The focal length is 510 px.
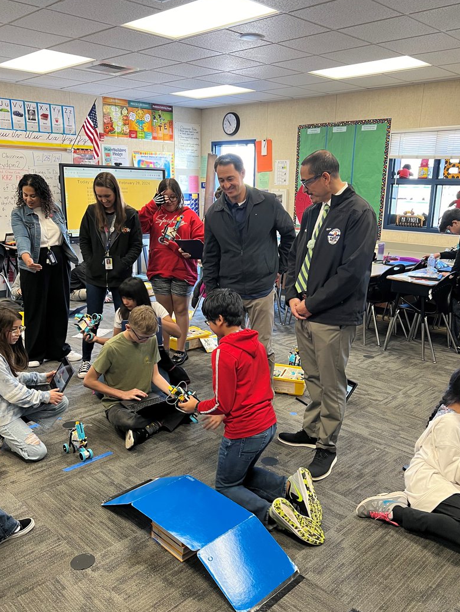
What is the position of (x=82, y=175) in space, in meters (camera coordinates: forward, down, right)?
(7.27, -1.86, -2.10)

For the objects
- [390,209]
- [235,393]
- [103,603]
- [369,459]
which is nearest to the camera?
[103,603]

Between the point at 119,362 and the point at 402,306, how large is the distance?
123 inches

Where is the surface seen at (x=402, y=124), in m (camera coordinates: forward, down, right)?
(6.41, -2.28, 2.15)

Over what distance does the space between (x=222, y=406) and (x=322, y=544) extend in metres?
0.72

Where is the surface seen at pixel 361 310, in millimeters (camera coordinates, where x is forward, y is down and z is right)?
(2600, 26, 674)

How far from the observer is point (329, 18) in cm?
377

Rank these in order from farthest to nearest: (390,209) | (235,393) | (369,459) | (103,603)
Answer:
(390,209), (369,459), (235,393), (103,603)

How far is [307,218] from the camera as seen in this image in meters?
2.77

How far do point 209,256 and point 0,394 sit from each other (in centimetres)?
146

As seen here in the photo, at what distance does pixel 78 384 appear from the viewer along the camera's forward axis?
12.9 feet

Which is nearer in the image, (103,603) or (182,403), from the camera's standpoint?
(103,603)

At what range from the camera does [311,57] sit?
492 cm

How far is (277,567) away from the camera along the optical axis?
75.3 inches

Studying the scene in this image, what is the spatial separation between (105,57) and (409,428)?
4448 mm

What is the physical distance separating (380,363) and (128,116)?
18.7 ft

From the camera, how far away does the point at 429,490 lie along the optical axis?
220 cm

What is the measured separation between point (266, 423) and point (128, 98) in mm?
6869

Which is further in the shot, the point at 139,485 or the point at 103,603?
the point at 139,485

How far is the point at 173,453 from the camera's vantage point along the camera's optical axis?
9.54ft

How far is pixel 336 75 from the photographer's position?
228 inches

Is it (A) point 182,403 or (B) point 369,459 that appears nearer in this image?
(A) point 182,403

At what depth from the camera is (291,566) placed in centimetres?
194
